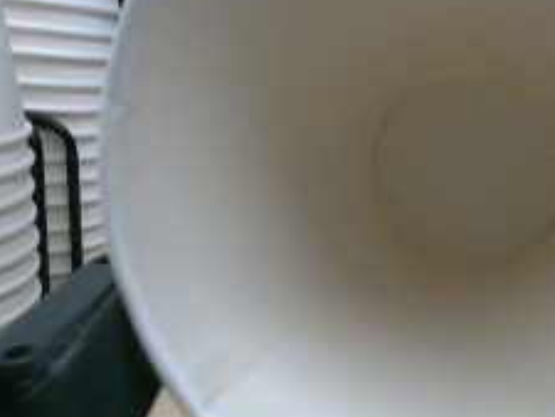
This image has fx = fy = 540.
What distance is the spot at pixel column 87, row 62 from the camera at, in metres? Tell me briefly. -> The camera is separated from the spot at pixel column 87, row 62 by 0.319 m.
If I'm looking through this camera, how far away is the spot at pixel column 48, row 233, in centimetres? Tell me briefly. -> From the lens, the spot at pixel column 48, row 233 is about 31.1 cm away.
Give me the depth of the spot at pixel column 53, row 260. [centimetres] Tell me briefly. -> The distance from the camera to the spot at pixel column 53, row 260 is 34.0 cm.
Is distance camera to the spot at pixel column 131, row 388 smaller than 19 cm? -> yes
